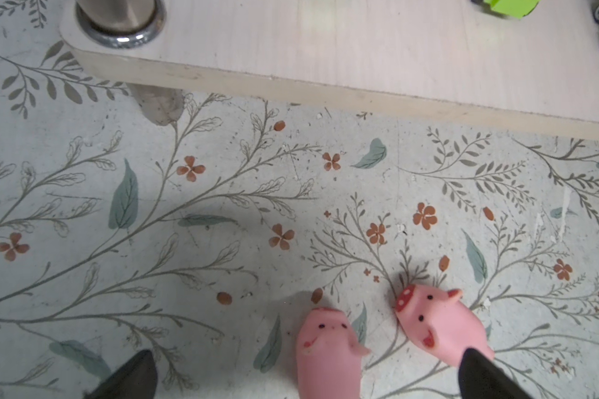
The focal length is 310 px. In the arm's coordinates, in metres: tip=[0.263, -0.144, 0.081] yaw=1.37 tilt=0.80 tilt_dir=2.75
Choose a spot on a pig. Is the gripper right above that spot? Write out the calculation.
Pig: at (329, 354)
Going straight down, the gripper lands at: (277, 341)
Error right in the picture ≈ 0.020 m
Error up in the picture ≈ -0.002 m
Picture right, in the arm's axes = (cos(yaw), sin(yaw)) = (cos(1.37), sin(1.37)) = (0.199, 0.980)
Picture up, in the arm's axes = (-sin(yaw), cos(yaw)) = (-0.980, 0.199)
Move = error right × picture right + error up × picture up = 0.020 × (0.199, 0.980) + (-0.002) × (-0.980, 0.199) = (0.006, 0.019) m
Goal = tip + move = (0.263, -0.144) + (0.006, 0.019) = (0.269, -0.125) m
Length of the move = √(0.006² + 0.019²) = 0.01992 m
Lined up (within 0.02 m)? 0.01992 < 0.02, so yes
